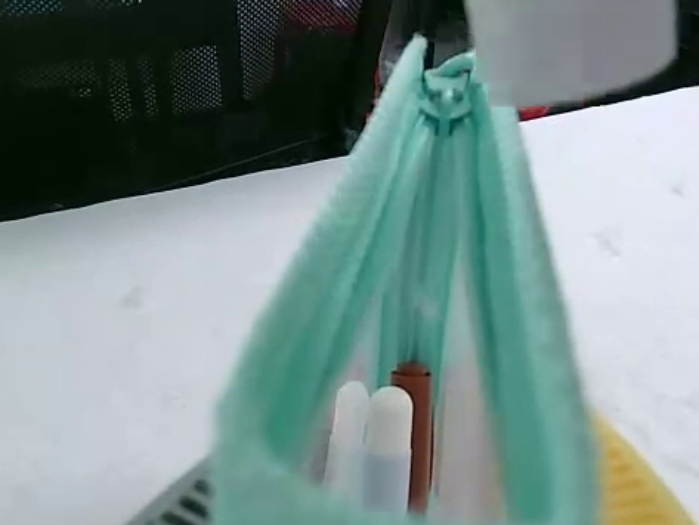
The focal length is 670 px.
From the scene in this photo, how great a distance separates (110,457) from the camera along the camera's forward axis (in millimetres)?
308

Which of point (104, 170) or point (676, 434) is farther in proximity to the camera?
point (104, 170)

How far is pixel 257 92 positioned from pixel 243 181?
0.205 m

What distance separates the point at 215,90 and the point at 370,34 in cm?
16.9

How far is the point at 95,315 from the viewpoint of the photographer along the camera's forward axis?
1.265 feet

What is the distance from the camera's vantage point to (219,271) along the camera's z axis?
41.9 cm

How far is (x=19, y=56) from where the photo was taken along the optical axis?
0.543 metres

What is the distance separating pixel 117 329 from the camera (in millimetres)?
377

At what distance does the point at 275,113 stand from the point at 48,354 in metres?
0.407

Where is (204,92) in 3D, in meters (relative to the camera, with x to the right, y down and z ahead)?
(-0.139, -0.163, 0.649)

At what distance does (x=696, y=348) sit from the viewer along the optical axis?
1.254 ft

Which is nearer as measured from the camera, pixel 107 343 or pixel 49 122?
pixel 107 343

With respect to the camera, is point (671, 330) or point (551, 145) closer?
point (671, 330)

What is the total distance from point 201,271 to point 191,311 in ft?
0.124

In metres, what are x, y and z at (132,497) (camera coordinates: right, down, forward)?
(-0.094, 0.101, 0.291)

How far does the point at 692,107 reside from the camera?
687mm

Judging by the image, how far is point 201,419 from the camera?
0.325 metres
